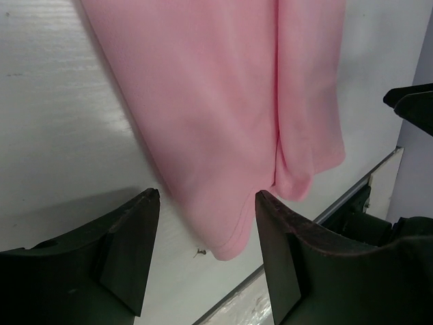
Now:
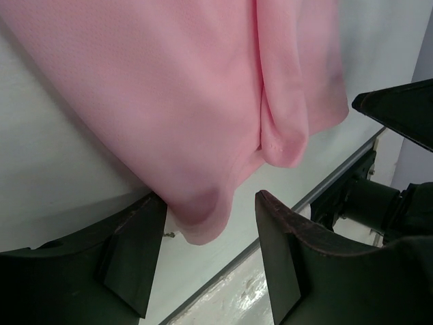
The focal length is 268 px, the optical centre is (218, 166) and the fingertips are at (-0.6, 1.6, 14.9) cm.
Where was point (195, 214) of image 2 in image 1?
[220, 234]
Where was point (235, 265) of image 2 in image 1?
[248, 283]
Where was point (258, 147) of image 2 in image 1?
[273, 183]
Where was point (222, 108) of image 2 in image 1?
[248, 155]
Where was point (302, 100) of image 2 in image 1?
[309, 147]
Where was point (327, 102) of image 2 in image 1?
[328, 150]
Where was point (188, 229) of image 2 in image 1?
[215, 246]
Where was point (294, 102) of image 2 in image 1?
[303, 149]
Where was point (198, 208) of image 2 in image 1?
[223, 229]
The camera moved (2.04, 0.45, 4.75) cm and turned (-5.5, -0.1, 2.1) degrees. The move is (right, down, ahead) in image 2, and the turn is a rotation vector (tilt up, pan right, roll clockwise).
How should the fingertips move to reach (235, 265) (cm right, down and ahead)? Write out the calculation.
In image 1: (248, 283)
Lens distortion: small
Corrected for the turn = (248, 283) rotated by (5.5, 0.1, -2.1) degrees = (251, 252)
Disparity in x = 251 − 235 = 16 px
Pixels from centre = 251 − 218 = 33 px
Depth = (focal length × move right − pixels from centre × move ahead) / disparity = (268 × 2.04 − 33 × 4.75) / 16 = (546.72 − 156.75) / 16 = 389.97 / 16 = 24.4 cm
Right of the camera = (x − centre x) × depth / focal length = (235 − 218) × 24.4 / 268 = 1.5 cm
Down from the camera = (y − centre y) × depth / focal length = (265 − 166) × 24.4 / 268 = 9.0 cm
From the fingertips = (right, down, depth) − fingertips = (1.5, 9.0, 24.4) − (-0.6, 1.6, 14.9) = (2.1, 7.4, 9.5) cm
Between the fingers? no
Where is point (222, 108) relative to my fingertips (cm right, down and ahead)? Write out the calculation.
In image 1: (248, 155)
Lens distortion: small
Corrected for the turn = (248, 155) rotated by (5.5, 0.1, -2.1) degrees = (248, 128)
Disparity in x = 248 − 222 = 26 px
Pixels from centre = 248 − 218 = 30 px
Depth = (focal length × move right − pixels from centre × move ahead) / disparity = (268 × 2.04 − 30 × 4.75) / 26 = (546.72 − 142.5) / 26 = 404.22 / 26 = 15.5 cm
Right of the camera = (x − centre x) × depth / focal length = (222 − 218) × 15.5 / 268 = 0.2 cm
Down from the camera = (y − centre y) × depth / focal length = (108 − 166) × 15.5 / 268 = -3.4 cm
From the fingertips = (right, down, depth) − fingertips = (0.2, -3.4, 15.5) − (-0.6, 1.6, 14.9) = (0.8, -5.0, 0.6) cm
Between the fingers? no
